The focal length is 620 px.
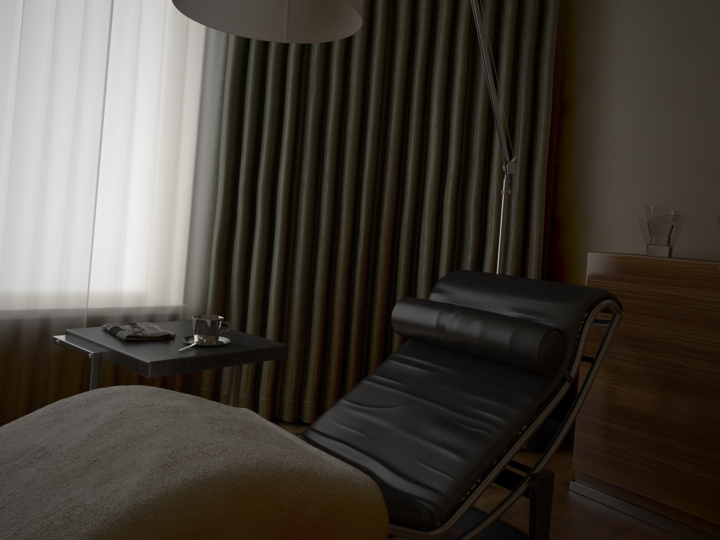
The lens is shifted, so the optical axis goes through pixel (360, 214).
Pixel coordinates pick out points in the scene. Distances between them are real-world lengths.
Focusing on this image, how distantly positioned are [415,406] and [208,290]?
1529 millimetres

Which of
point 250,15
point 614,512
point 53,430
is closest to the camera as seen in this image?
point 53,430

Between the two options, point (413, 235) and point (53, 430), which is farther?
point (413, 235)

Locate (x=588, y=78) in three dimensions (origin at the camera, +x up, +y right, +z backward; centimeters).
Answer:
(62, 105, -286)

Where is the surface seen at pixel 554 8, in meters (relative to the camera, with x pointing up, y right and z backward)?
(0.92, 0.87, -2.77)

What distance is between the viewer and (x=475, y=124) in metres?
2.81

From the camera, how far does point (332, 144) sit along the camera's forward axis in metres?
2.82

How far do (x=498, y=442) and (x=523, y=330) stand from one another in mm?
301

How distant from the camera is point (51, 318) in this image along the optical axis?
2.54 m

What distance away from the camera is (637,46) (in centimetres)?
269

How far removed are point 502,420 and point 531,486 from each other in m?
0.18

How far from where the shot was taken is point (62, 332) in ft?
8.31

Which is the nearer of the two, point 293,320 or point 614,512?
point 614,512

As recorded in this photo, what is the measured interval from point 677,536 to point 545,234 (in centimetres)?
135

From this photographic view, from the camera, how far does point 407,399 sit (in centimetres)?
176

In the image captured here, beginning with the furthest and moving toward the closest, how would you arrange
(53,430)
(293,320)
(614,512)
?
(293,320), (614,512), (53,430)

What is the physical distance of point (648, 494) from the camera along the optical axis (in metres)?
2.09

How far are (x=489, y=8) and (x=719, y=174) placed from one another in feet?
3.89

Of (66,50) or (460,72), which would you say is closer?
(66,50)

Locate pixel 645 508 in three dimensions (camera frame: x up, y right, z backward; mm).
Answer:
(-1008, 978, -2125)

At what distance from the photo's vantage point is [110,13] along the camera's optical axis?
2615 millimetres

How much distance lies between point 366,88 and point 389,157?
1.15ft

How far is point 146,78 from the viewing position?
2.76 m
